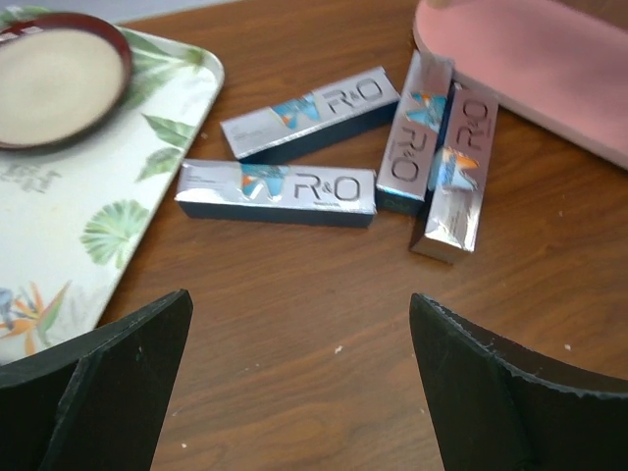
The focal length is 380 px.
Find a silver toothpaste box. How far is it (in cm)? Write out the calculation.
Location: (337, 112)
Opposite edges: (231, 149), (397, 91)
Apparent span = sqrt((397 - 231)**2 + (149 - 91)**2) = 176 px
Physical span ~ 18.6 cm
Depth = focal length * physical span / apparent span = 380 * 18.6 / 176 = 40.2 cm
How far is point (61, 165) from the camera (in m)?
0.401
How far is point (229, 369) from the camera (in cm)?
33.7
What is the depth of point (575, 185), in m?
0.417
